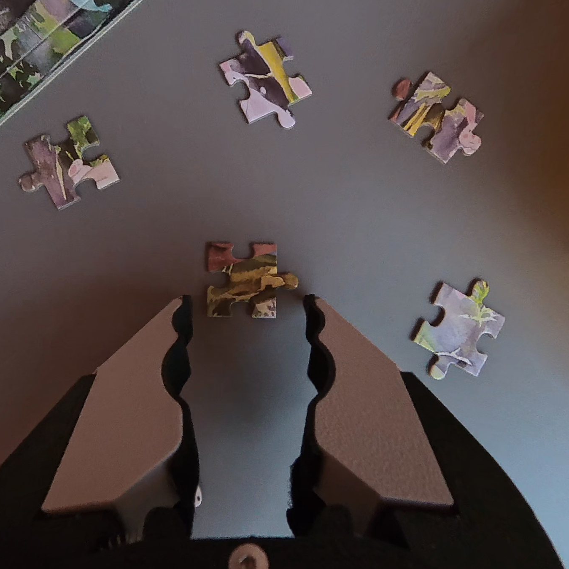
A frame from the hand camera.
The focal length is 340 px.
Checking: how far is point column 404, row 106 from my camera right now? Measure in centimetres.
About 18.2 cm.
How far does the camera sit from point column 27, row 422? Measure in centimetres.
About 13.2 cm.
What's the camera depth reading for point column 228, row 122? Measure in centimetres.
About 16.9 cm.
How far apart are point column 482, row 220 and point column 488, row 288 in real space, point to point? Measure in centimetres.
About 3.2 cm.
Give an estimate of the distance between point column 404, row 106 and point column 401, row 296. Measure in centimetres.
About 9.1 cm.
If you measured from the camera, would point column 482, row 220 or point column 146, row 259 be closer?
Point column 146, row 259.
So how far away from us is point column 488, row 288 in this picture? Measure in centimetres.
About 17.0 cm.
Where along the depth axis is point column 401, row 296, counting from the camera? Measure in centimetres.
About 16.5 cm.
